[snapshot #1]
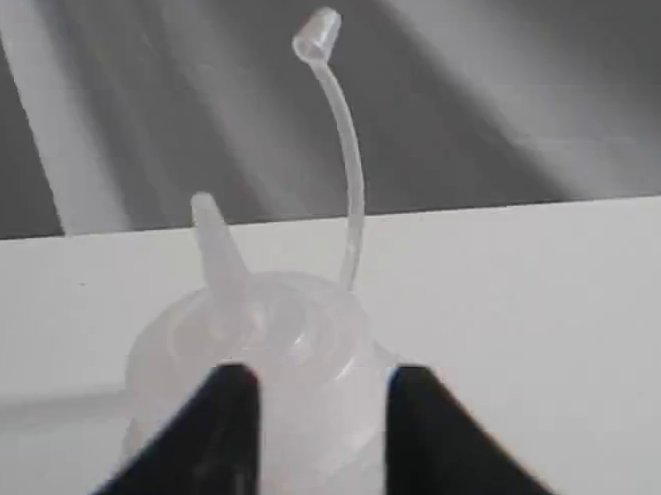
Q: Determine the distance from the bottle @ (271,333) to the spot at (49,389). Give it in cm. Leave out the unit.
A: 11.8
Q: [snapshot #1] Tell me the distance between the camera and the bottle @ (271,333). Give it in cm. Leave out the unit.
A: 48.8
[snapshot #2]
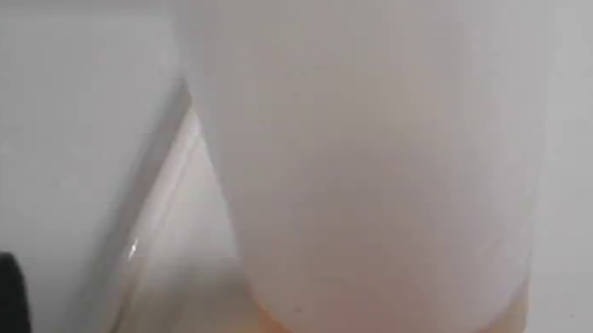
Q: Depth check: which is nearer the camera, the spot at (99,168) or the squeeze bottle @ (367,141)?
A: squeeze bottle @ (367,141)
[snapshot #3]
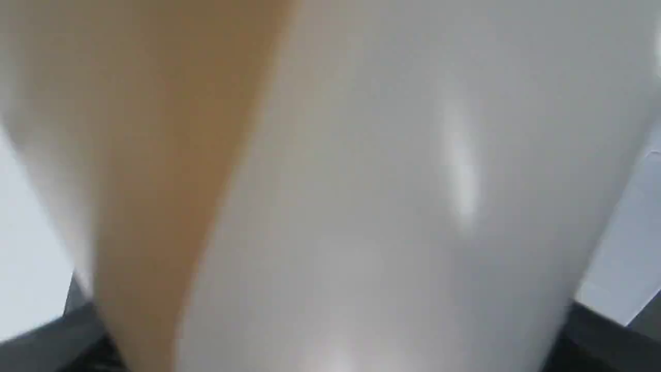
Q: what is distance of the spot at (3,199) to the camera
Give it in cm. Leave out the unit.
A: 34.3
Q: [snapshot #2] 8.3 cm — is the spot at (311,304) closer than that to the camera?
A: no
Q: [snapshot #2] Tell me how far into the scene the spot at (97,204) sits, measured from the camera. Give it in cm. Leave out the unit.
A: 28.7
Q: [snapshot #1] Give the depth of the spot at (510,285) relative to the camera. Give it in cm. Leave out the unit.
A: 49.4
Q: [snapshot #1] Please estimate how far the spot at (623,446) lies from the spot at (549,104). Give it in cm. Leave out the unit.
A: 83.9
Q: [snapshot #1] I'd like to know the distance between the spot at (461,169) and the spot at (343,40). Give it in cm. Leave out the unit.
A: 23.6
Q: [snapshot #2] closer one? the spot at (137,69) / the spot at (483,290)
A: spot at (483,290)
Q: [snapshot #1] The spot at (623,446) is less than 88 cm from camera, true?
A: yes
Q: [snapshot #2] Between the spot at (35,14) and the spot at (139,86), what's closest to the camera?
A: spot at (139,86)
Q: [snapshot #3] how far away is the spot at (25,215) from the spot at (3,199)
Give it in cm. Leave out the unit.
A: 4.1
